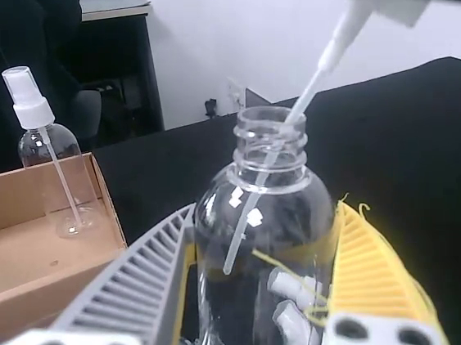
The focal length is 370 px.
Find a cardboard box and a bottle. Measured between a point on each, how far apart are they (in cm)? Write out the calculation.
Cardboard box: pixel (33, 291), depth: about 20.8 cm
Bottle: pixel (254, 306), depth: about 10.9 cm
Gap in the image plane: about 12.6 cm
Depth gap = 20.8 - 10.9 = 9.9 cm
Straight-line distance = sqrt(gap in the image plane^2 + depth gap^2) = sqrt(12.6^2 + 9.9^2) = 16.0 cm
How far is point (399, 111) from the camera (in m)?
0.555
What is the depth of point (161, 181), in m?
0.413
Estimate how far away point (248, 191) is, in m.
0.102
